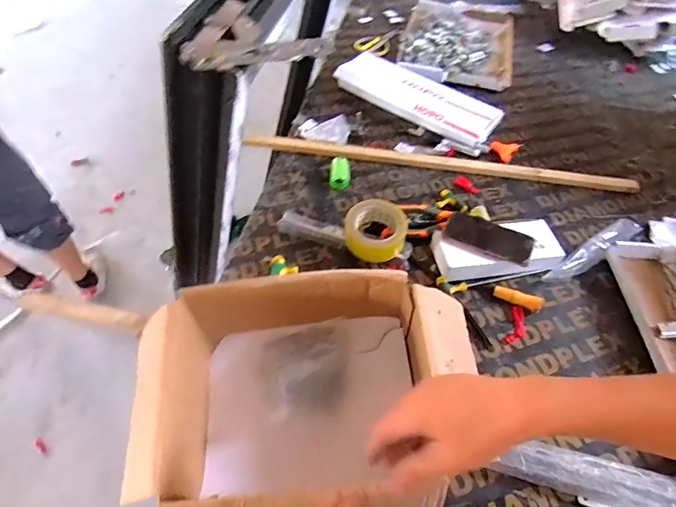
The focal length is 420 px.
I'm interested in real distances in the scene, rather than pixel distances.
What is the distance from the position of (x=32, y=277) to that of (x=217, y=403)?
53.90 inches

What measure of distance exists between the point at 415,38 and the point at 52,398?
5.306 ft

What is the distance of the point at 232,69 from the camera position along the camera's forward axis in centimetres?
38.5

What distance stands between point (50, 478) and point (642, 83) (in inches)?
85.38

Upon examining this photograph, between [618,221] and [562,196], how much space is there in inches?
4.84

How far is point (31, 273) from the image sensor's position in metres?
1.58

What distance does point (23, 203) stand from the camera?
1.40 metres

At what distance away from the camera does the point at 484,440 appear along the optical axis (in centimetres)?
29.4

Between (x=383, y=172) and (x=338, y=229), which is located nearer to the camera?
(x=338, y=229)

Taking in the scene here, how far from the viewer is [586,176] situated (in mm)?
912

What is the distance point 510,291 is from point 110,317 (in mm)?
656

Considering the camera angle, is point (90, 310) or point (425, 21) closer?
point (90, 310)

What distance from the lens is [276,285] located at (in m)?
0.55

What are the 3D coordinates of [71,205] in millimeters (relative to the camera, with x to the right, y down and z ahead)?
(-1189, -216, 1980)

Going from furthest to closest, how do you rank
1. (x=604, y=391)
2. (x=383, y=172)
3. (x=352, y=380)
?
(x=383, y=172), (x=352, y=380), (x=604, y=391)

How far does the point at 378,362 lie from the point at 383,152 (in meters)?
0.50

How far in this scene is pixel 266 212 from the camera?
85.0 centimetres

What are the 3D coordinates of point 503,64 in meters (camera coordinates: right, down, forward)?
(0.483, -0.548, 1.186)

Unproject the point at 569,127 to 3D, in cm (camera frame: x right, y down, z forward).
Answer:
(61.6, -33.5, 107.0)

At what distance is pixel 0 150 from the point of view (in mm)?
1309

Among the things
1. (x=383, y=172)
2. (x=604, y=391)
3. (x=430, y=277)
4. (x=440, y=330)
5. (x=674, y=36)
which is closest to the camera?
(x=604, y=391)

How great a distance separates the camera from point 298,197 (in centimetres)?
89.6

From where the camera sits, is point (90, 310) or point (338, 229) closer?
point (90, 310)
